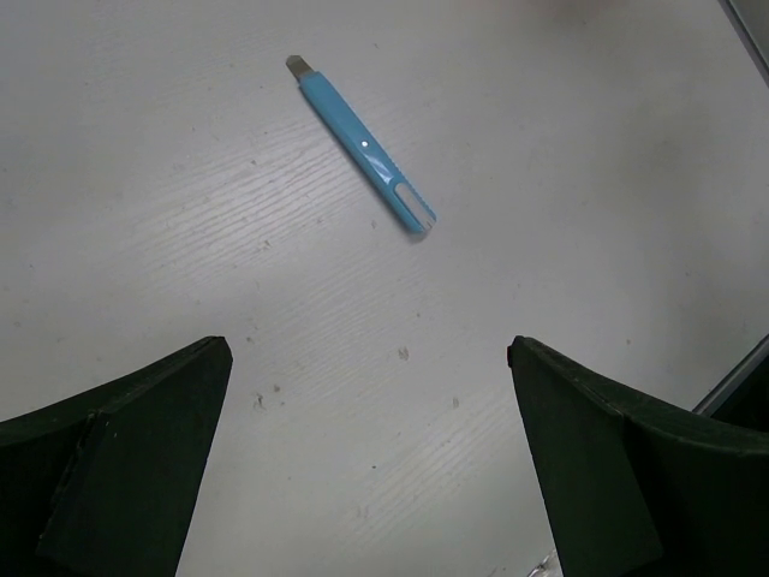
Q1. From the wrist camera view, how far is the blue pen seen at (x=362, y=142) from the fingertips (centimetres)?
A1. ~18.6 centimeters

